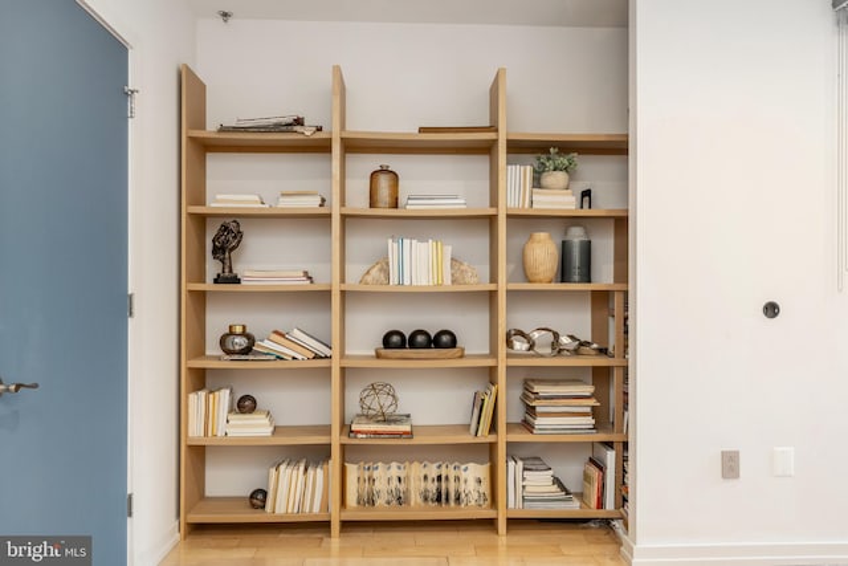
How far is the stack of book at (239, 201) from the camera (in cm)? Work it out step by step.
Edges: (211, 203), (265, 203)
Real size ≈ 26.9 cm
Size in the image = 265 - 211 = 54 px
Focal length ≈ 630 px
Depth = focal length · real size / size in the image = 630 · 26.9 / 54 = 313.8 cm
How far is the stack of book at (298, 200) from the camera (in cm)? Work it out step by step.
Edges: (277, 199), (325, 199)
Real size ≈ 24.1 cm
Size in the image = 325 - 277 = 48 px
Depth = focal length · real size / size in the image = 630 · 24.1 / 48 = 316.3 cm
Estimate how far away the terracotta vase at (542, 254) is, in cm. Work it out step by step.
Edges: (540, 231), (540, 283)
Real size ≈ 26.0 cm
Size in the image = 283 - 231 = 52 px
Depth = focal length · real size / size in the image = 630 · 26.0 / 52 = 315.0 cm
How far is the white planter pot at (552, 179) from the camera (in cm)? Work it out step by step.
Edges: (539, 180), (569, 180)
Real size ≈ 15.6 cm
Size in the image = 569 - 539 = 30 px
Depth = focal length · real size / size in the image = 630 · 15.6 / 30 = 327.6 cm
